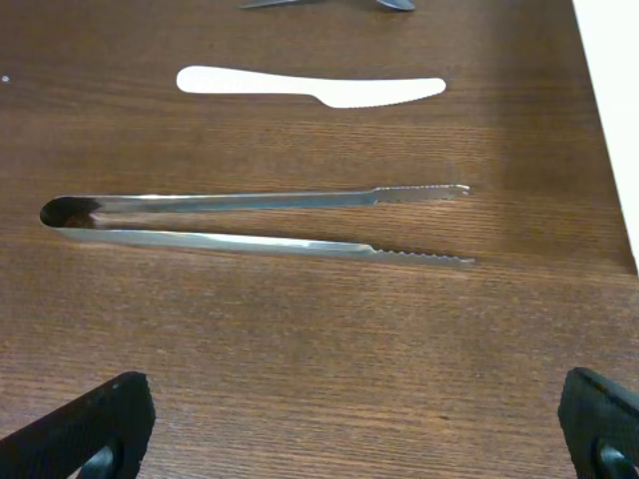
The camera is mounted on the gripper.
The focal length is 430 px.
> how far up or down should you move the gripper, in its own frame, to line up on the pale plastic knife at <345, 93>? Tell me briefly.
It's 36 millimetres up.
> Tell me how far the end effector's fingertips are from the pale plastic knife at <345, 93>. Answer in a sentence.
The distance separating the pale plastic knife at <345, 93> from the fingertips is 215 millimetres.
